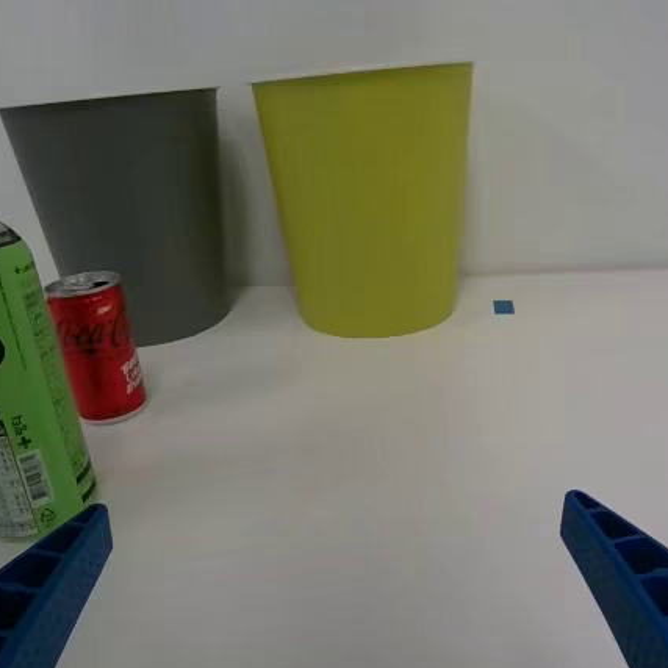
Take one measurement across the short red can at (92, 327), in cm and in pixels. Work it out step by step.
Real span: about 11.3 cm
Edge pixels: (80, 273), (114, 421)
Apparent span = sqrt((114 - 80)^2 + (421 - 273)^2) = 152 px
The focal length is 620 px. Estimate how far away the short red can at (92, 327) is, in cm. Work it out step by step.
Depth = focal length * real span / apparent span = 620 * 11.3 / 152 = 46.1 cm
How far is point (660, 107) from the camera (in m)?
0.619
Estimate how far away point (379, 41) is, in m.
0.621
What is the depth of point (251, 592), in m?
0.297
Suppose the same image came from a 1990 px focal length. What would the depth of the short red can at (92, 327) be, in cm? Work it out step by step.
Depth = focal length * real span / apparent span = 1990 * 11.3 / 152 = 147.9 cm
